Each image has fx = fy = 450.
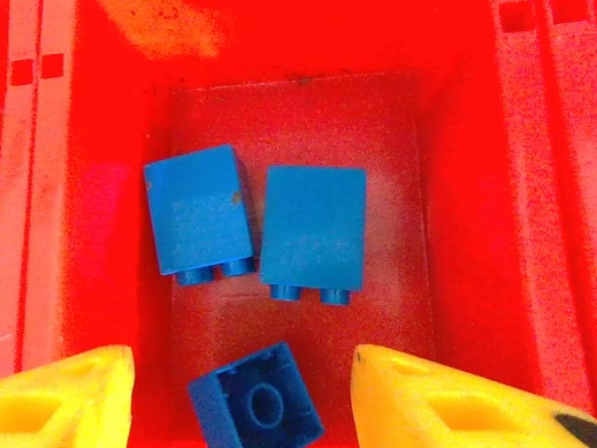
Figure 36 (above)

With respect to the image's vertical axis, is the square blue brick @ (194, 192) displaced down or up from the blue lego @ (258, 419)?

Up

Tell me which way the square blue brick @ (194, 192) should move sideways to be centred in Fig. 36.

Right

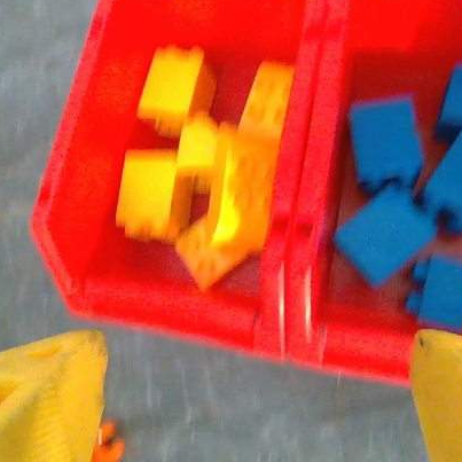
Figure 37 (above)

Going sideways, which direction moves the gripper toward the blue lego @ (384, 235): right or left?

Right

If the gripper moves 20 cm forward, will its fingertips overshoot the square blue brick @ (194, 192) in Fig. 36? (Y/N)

Y

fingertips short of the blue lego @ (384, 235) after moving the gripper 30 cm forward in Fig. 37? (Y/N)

N

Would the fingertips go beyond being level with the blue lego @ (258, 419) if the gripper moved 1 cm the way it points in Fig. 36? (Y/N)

N

